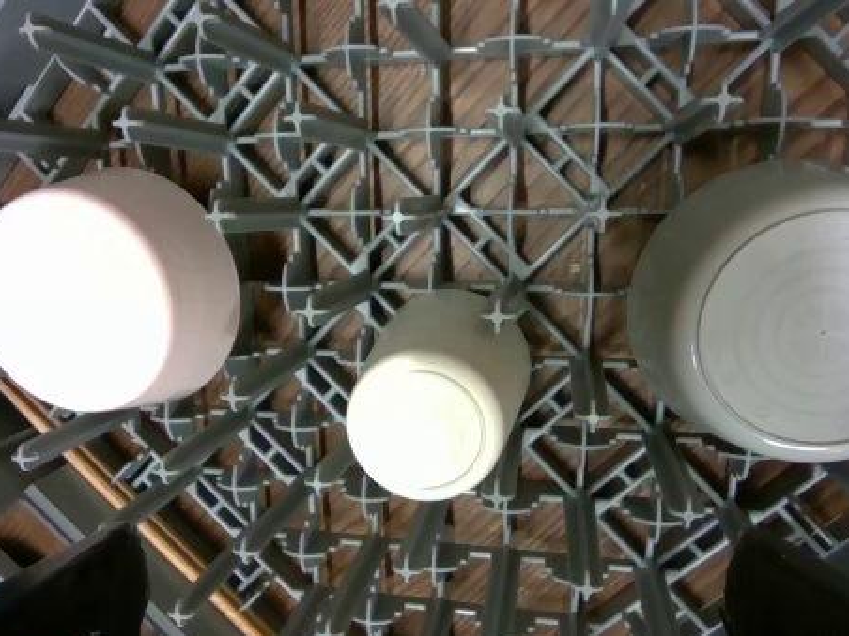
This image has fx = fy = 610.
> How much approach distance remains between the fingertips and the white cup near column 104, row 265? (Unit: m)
The axial distance from the jaws to the white cup near column 104, row 265 is 0.169 m.
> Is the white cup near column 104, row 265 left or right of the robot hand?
Compared with the jaws, the white cup near column 104, row 265 is off to the left.
